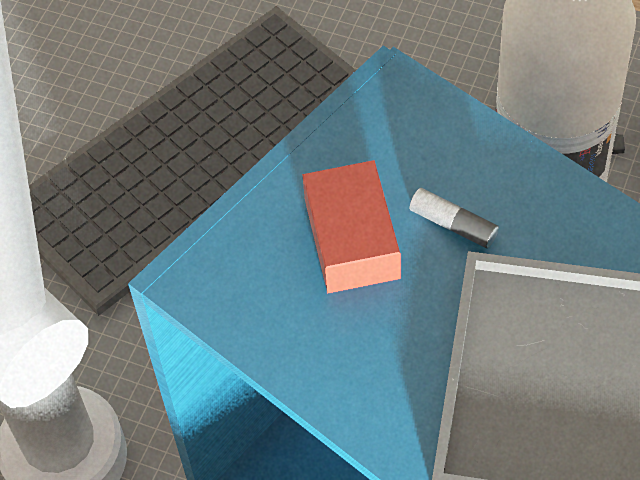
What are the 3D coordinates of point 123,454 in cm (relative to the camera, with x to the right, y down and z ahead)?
(-14.1, 15.4, 111.3)

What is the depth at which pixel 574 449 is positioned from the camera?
793 mm

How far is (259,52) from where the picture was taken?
1311 millimetres

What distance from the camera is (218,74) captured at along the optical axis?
51.06 inches

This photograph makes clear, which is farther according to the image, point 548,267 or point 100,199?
point 100,199

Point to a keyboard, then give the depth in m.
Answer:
(177,155), 1.257 m

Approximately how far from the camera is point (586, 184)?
0.884 metres

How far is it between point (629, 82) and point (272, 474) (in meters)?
0.457

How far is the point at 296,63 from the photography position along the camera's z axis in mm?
1299

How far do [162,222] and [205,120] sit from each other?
10.3 centimetres

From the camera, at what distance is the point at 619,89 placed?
1059mm

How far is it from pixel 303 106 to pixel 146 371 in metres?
0.262

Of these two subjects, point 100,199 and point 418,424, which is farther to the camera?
point 100,199

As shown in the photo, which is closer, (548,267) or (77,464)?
(548,267)

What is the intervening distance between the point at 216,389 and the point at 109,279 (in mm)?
213

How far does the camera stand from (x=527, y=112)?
1.065 m

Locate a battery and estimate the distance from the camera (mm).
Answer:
(454, 217), 861 mm

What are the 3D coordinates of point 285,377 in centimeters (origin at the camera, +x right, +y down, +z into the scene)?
(-1.8, 7.3, 82.7)

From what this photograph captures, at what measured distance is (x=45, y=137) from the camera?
4.236 ft
